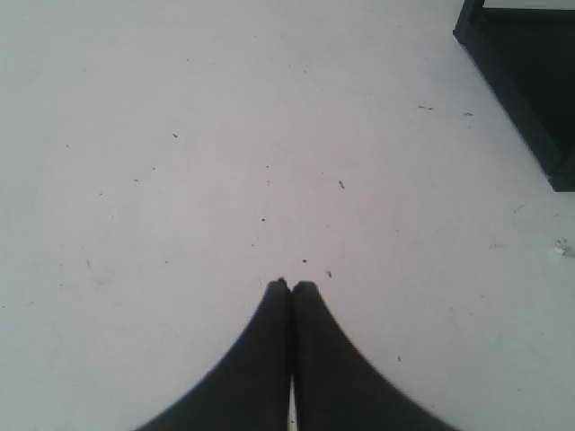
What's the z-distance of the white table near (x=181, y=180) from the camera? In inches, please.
11.9 in
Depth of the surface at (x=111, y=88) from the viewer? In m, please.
0.378 m
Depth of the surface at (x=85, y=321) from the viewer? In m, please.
0.228 m
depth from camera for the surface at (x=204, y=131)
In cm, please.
34.1 cm
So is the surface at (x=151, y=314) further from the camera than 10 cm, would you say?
Yes
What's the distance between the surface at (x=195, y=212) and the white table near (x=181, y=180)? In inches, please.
1.3 in
